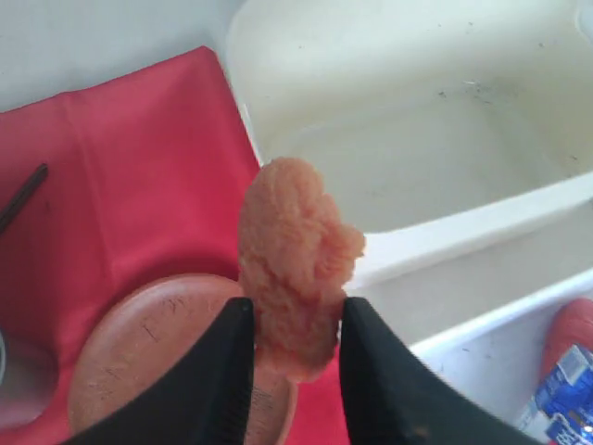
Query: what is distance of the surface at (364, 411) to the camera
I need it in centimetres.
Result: The camera is 8.8cm from the surface at (364, 411).
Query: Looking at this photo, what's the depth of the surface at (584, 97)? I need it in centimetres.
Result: Looks like 33.0cm.
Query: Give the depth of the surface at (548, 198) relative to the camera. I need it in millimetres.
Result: Around 236mm.
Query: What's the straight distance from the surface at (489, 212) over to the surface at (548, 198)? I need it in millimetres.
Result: Around 41mm.
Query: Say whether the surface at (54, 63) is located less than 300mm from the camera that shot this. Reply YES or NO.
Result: NO
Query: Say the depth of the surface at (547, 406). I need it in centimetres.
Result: Around 24.4cm.
